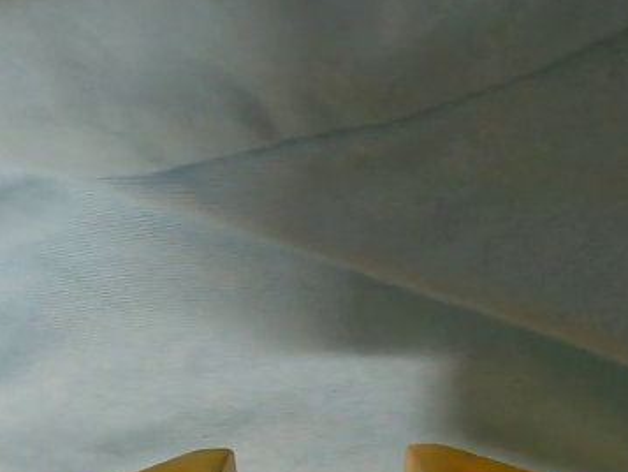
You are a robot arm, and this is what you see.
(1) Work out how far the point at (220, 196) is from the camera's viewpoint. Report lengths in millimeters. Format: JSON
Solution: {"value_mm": 102}
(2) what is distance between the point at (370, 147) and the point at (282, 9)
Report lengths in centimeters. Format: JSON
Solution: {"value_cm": 2}
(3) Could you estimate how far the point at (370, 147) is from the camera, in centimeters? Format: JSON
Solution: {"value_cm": 9}
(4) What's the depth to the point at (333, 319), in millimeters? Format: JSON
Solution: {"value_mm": 106}
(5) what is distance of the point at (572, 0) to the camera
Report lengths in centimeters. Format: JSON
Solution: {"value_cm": 7}
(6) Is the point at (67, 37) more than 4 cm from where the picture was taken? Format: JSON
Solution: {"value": true}
